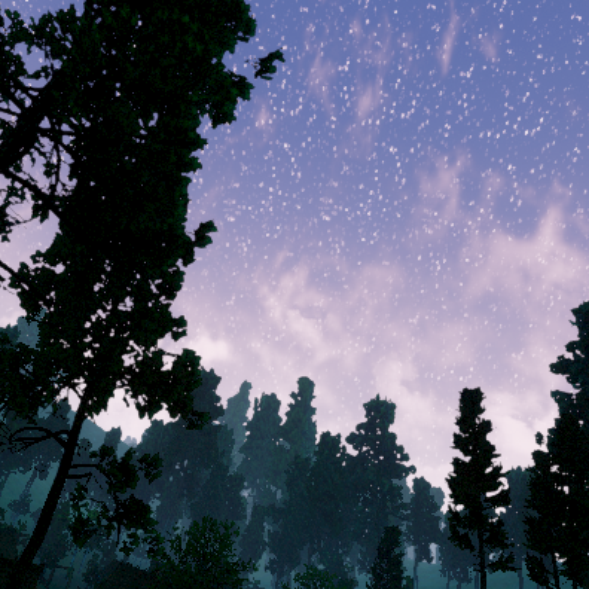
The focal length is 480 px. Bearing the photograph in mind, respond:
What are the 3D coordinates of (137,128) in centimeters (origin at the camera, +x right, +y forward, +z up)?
(-627, 1761, 656)

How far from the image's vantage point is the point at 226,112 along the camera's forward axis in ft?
53.6

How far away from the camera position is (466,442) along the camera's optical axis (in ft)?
138

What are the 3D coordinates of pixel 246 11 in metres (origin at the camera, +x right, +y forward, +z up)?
(-2.20, 19.27, 11.94)

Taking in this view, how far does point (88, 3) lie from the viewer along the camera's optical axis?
16.1 m

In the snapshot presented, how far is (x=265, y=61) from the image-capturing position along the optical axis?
59.4 feet

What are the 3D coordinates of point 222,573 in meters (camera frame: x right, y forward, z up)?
(-10.24, 63.47, -36.30)

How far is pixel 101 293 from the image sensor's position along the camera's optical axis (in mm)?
21282

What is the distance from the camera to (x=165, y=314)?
21.2 m

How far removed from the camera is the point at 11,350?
19.0m

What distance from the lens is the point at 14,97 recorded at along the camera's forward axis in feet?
38.3

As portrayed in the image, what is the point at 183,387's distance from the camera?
65.2 ft
